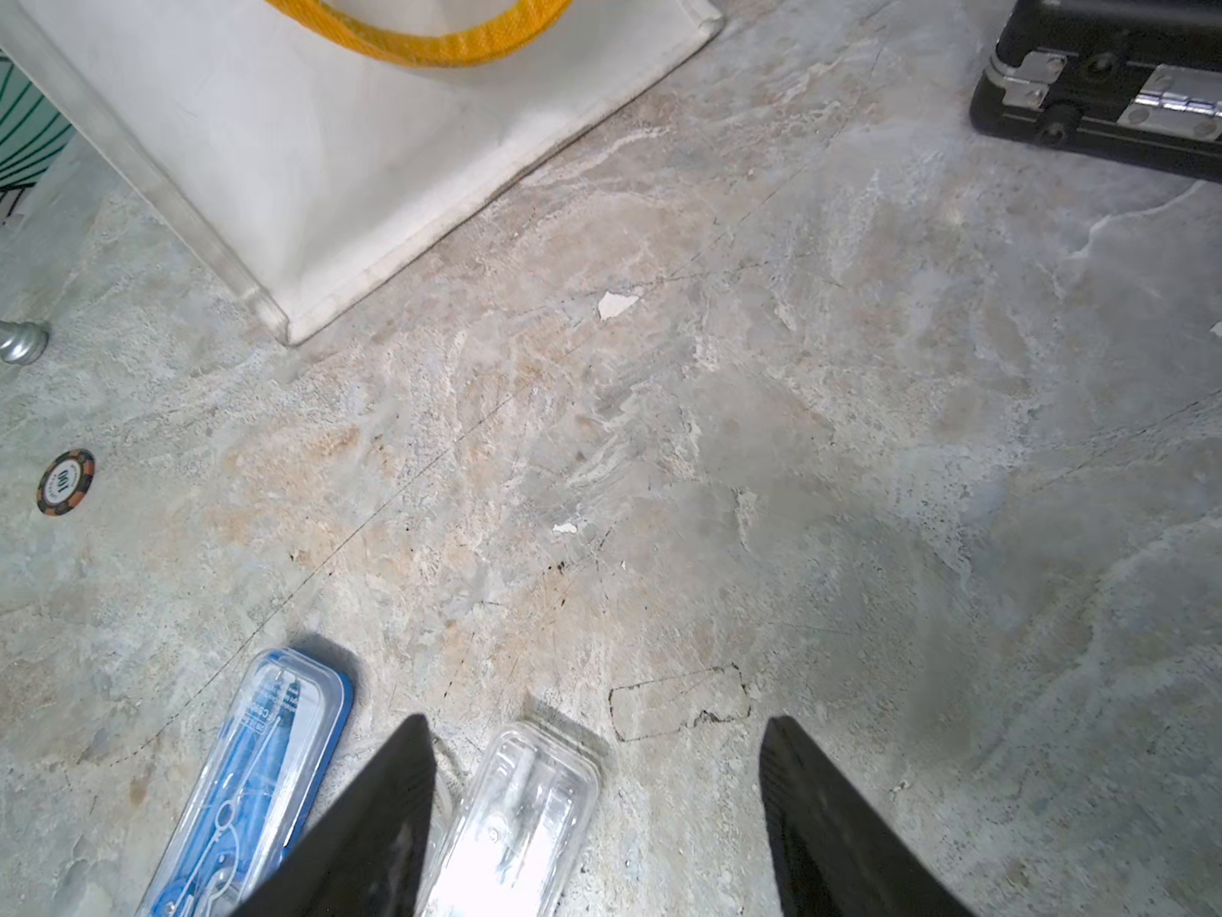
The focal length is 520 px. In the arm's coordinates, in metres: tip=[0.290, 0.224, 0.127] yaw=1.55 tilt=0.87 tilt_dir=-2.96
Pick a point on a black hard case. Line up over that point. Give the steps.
Black hard case: pixel (1113, 40)
Going straight down, the gripper lands at: (662, 710)
Gap right in the image ≈ 0.184 m
Gap up in the image ≈ 0.220 m
Image right, in the arm's axes = (cos(yaw), sin(yaw)) = (cos(1.55), sin(1.55)) = (0.021, 1.000)
Image up, in the arm's axes = (-sin(yaw), cos(yaw)) = (-1.000, 0.021)
Move = gap right × image right + gap up × image up = 0.184 × (0.021, 1.000) + 0.220 × (-1.000, 0.021) = (-0.216, 0.189) m
Goal = tip + move = (0.290, 0.224) + (-0.216, 0.189) = (0.074, 0.413) m
Length of the move = √((-0.216)² + 0.189²) = 0.287 m
Lined up before the move (within 0.02 m)? 0.287 ≥ 0.02, so no
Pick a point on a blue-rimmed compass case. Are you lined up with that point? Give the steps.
Blue-rimmed compass case: pixel (242, 819)
Going straight down, the gripper lands at: (662, 710)
Gap right in the image ≈ -0.173 m
Gap up in the image ≈ -0.042 m
Image right, in the arm's axes = (cos(yaw), sin(yaw)) = (cos(1.55), sin(1.55)) = (0.021, 1.000)
Image up, in the arm's axes = (-sin(yaw), cos(yaw)) = (-1.000, 0.021)
Move = gap right × image right + gap up × image up = -0.173 × (0.021, 1.000) + (-0.042) × (-1.000, 0.021) = (0.038, -0.174) m
Goal = tip + move = (0.290, 0.224) + (0.038, -0.174) = (0.328, 0.050) m
Length of the move = √(0.038² + (-0.174)²) = 0.178 m
Lined up (within 0.02 m)? 0.178 ≥ 0.02, so no
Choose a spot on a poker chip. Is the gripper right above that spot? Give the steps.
Poker chip: pixel (64, 485)
Going straight down, the gripper lands at: (662, 710)
Gap right in the image ≈ -0.368 m
Gap up in the image ≈ 0.110 m
Image right, in the arm's axes = (cos(yaw), sin(yaw)) = (cos(1.55), sin(1.55)) = (0.021, 1.000)
Image up, in the arm's axes = (-sin(yaw), cos(yaw)) = (-1.000, 0.021)
Move = gap right × image right + gap up × image up = -0.368 × (0.021, 1.000) + 0.110 × (-1.000, 0.021) = (-0.118, -0.366) m
Goal = tip + move = (0.290, 0.224) + (-0.118, -0.366) = (0.172, -0.142) m
Length of the move = √((-0.118)² + (-0.366)²) = 0.385 m
Lined up (within 0.02 m)? 0.385 ≥ 0.02, so no
